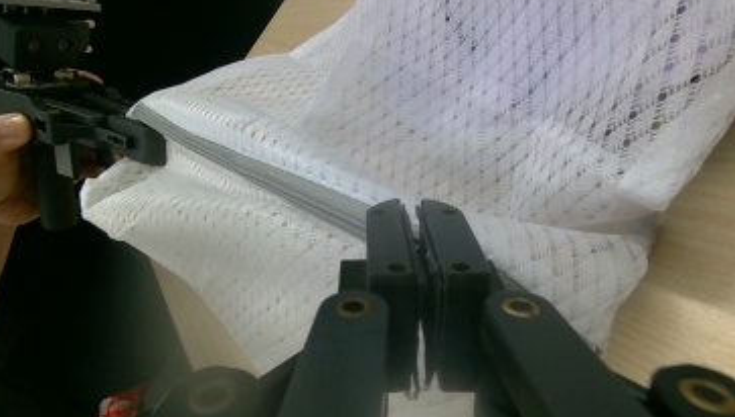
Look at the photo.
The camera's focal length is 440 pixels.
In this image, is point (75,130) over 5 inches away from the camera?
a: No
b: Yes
b: Yes
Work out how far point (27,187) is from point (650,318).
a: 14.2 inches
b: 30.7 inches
a: 14.2 inches
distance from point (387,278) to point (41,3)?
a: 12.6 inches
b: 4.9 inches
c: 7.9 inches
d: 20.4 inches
a: 12.6 inches
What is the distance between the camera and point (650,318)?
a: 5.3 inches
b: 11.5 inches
a: 5.3 inches
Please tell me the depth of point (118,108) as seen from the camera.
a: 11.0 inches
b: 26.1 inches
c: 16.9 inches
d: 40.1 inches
a: 11.0 inches
